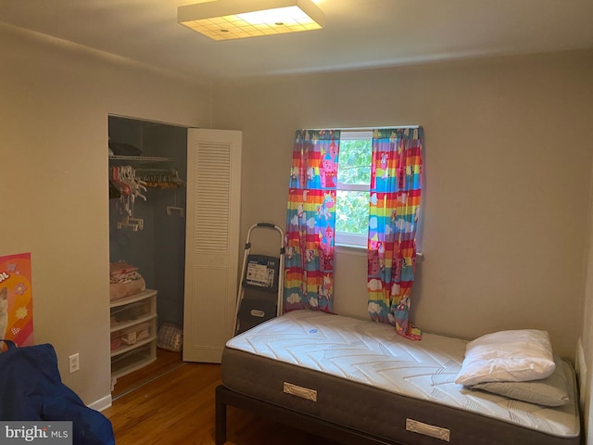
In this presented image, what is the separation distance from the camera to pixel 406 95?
307cm

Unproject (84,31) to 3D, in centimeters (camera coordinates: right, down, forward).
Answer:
(-114, -103, 246)

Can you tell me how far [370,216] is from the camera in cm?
318

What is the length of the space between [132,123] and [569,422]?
12.8 feet

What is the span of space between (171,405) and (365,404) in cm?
150

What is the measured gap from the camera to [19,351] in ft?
7.77

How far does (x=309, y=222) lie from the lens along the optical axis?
135 inches

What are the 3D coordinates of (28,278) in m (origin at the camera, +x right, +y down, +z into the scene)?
(-1.53, 0.32, 2.60)

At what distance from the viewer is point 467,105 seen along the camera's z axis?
2883 mm

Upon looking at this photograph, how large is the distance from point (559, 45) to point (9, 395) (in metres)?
3.38

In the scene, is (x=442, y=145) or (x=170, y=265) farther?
(x=170, y=265)

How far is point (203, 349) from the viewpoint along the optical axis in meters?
3.81

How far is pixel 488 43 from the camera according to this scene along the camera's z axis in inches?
97.1

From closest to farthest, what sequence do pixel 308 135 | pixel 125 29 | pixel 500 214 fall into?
pixel 125 29 < pixel 500 214 < pixel 308 135

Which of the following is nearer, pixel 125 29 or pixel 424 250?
pixel 125 29

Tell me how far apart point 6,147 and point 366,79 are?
2.25 metres

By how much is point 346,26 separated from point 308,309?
208 cm

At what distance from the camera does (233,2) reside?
184 centimetres

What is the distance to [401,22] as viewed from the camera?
2180 millimetres

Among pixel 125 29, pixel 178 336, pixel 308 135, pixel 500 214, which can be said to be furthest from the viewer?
pixel 178 336

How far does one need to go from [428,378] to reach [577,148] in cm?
156

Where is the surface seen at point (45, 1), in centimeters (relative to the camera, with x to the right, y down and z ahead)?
(-111, -98, 203)
